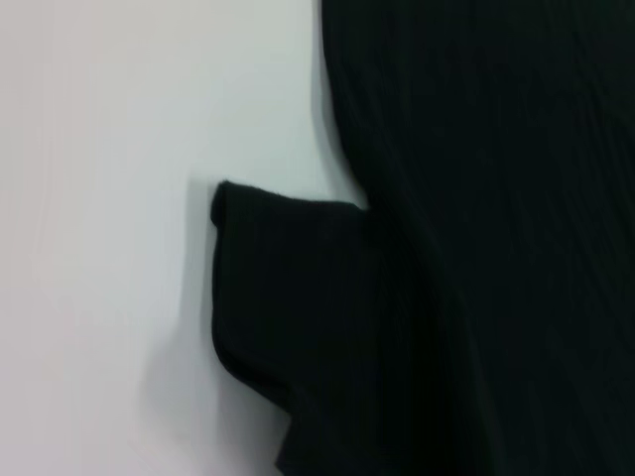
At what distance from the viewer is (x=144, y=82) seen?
0.23 meters

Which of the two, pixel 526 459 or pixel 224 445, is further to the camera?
pixel 526 459

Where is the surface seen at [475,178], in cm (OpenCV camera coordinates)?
(9.1, -3.5, 33.4)

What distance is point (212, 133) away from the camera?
241mm

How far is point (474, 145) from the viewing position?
1.137 feet

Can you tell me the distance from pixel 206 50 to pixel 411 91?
12.3cm

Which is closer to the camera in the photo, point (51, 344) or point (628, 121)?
point (51, 344)

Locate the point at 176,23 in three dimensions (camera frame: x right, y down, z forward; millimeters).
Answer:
(-56, -91, 253)

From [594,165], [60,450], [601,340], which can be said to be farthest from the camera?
[594,165]

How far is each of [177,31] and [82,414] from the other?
158mm

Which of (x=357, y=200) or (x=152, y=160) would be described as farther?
(x=357, y=200)

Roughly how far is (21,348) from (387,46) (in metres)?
0.25

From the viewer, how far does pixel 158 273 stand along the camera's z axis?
0.667ft

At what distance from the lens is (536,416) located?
0.29m

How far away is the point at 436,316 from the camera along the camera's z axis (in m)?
0.25

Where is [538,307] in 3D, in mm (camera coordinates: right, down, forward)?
(120, 35, 322)

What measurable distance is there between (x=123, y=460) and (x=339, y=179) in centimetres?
15.2

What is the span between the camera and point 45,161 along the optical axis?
19.5 cm

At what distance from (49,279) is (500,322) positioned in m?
0.21

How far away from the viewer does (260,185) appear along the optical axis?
245 mm

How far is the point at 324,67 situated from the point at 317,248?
4.11 inches

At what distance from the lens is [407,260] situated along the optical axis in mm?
264

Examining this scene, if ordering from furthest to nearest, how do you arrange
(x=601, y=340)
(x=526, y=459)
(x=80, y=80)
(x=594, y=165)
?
(x=594, y=165), (x=601, y=340), (x=526, y=459), (x=80, y=80)
